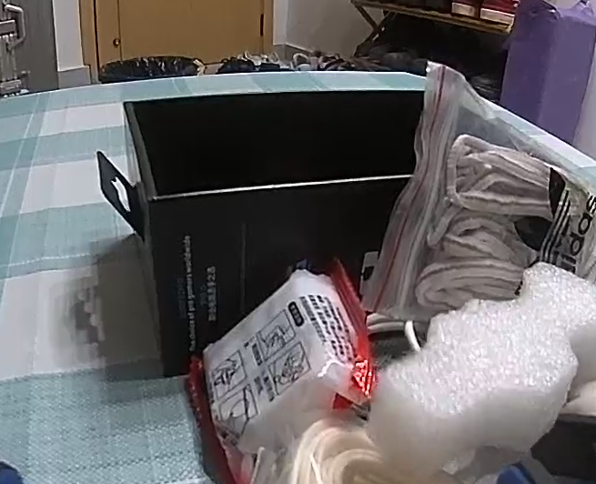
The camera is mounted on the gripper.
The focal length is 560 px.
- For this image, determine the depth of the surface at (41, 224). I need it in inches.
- I'd estimate 12.0 inches.
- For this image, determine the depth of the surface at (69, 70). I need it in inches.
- I'd estimate 87.9 inches.
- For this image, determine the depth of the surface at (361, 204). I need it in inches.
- I'd estimate 7.6 inches.
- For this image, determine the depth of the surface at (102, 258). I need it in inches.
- I'd estimate 10.8 inches.
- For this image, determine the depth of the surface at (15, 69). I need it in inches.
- I'd estimate 64.7 inches.
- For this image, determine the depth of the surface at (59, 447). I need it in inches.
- I'd estimate 6.6 inches.
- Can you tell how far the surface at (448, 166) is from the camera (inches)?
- Depth: 6.5 inches.
